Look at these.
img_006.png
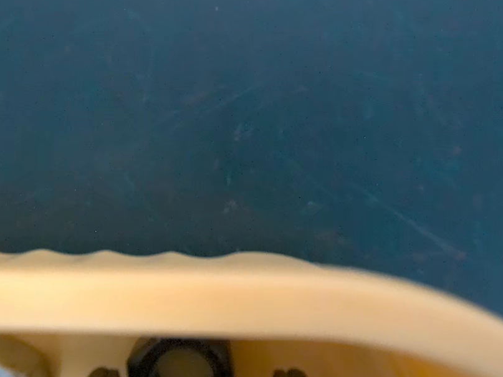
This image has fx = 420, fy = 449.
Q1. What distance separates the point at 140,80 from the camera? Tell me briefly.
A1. Its depth is about 10.6 centimeters.

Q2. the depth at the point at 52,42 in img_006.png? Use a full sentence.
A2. The camera is 10.3 centimeters from the point at 52,42 in img_006.png.

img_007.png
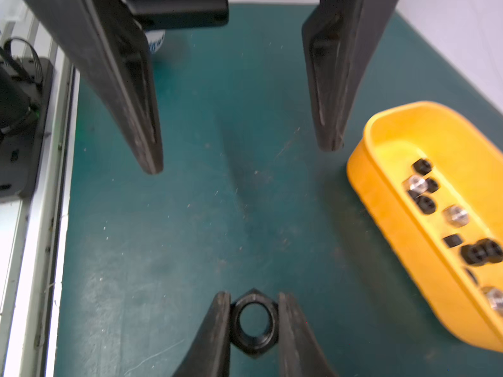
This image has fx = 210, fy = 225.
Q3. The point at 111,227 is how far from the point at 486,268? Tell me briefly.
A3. 42.9 centimeters

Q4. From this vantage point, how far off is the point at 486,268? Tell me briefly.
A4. Its depth is about 26.1 centimeters.

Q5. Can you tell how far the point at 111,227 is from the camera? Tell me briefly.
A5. The depth is 21.3 centimeters.

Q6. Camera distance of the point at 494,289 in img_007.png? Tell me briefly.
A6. Maybe 23.9 centimeters.

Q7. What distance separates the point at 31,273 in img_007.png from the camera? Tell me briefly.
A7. Roughly 18.4 centimeters from the viewpoint.

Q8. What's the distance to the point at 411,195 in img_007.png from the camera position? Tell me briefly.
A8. Roughly 28.2 centimeters.

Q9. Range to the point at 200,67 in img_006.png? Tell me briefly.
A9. That's 10.7 centimeters.

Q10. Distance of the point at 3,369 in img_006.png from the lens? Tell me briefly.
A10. I'd estimate 9.1 centimeters.

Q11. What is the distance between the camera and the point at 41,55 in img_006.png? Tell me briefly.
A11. 10.3 centimeters from the camera.

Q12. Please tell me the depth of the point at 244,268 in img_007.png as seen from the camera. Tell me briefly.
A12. Around 21.8 centimeters.

